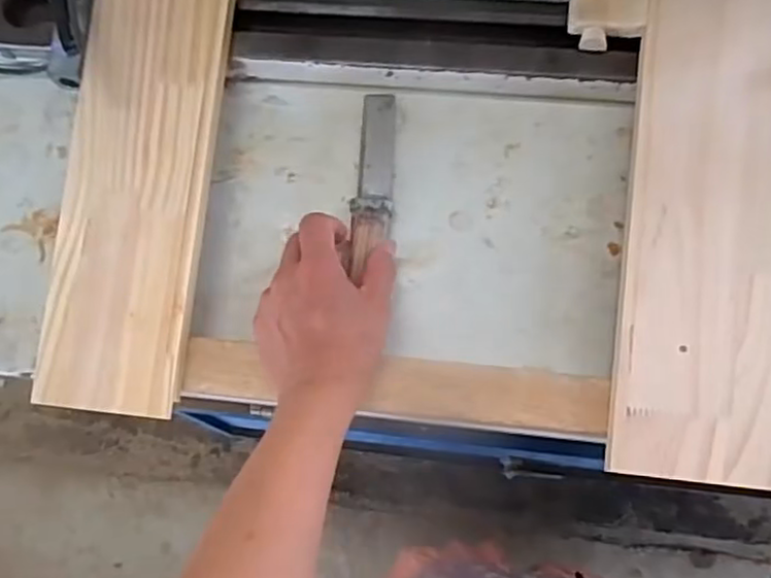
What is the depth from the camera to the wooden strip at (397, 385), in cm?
45.8
